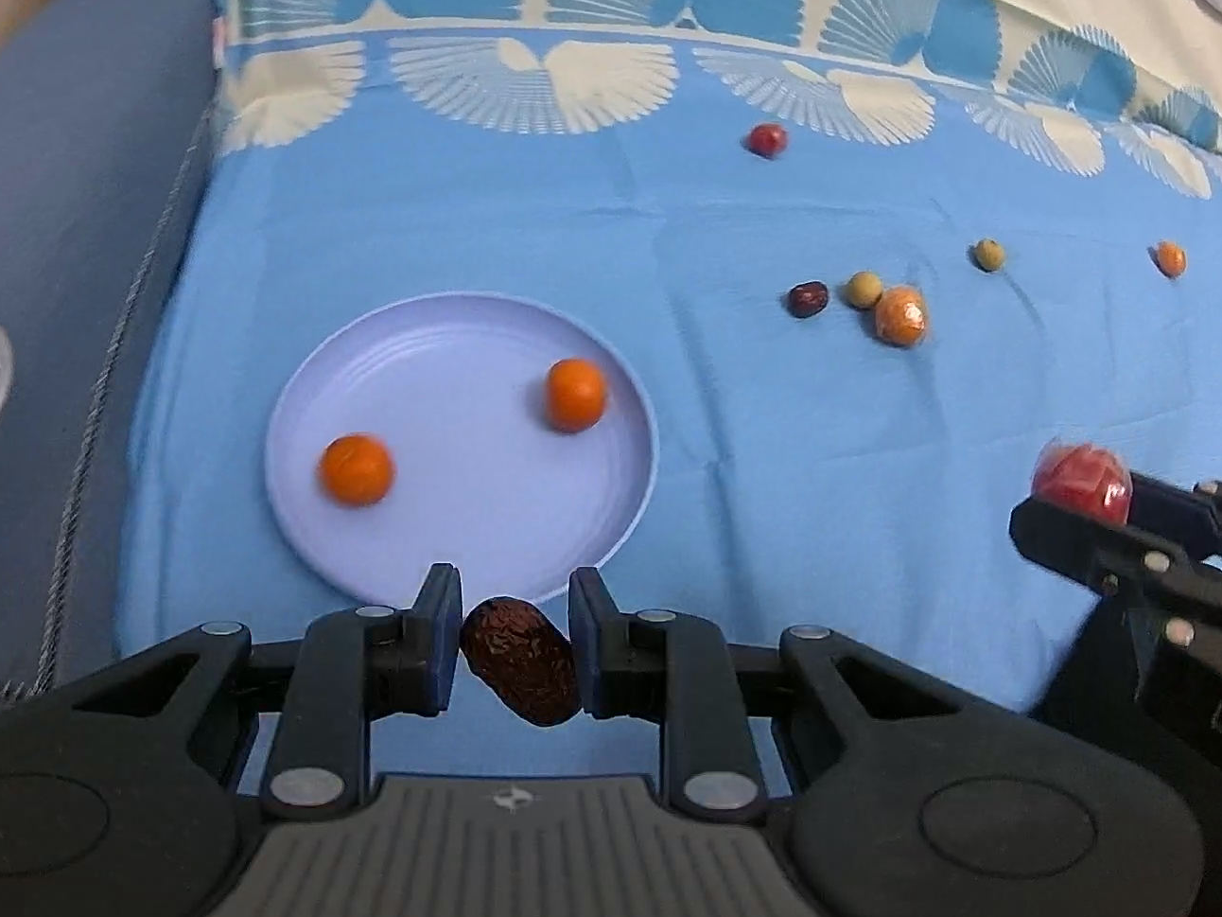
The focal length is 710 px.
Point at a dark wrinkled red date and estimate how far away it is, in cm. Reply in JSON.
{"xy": [521, 661], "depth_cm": 13.0}
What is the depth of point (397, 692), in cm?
9.8
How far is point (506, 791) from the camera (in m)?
0.060
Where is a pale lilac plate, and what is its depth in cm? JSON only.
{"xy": [313, 396], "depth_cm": 37.4}
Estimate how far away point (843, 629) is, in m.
0.313
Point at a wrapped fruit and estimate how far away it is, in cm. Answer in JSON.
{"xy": [1084, 481], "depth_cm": 14.1}
